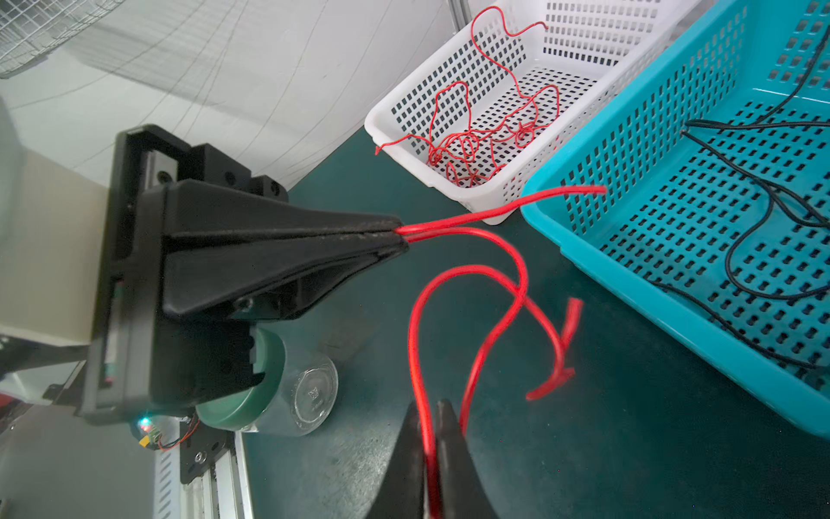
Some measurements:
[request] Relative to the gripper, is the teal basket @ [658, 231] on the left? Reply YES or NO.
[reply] NO
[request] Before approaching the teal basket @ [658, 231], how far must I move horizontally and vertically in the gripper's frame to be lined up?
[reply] 23.2 centimeters right / 2.8 centimeters down
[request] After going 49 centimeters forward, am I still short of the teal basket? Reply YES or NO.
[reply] NO
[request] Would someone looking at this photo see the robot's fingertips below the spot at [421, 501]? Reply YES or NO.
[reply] NO
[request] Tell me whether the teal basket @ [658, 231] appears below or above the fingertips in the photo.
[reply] above
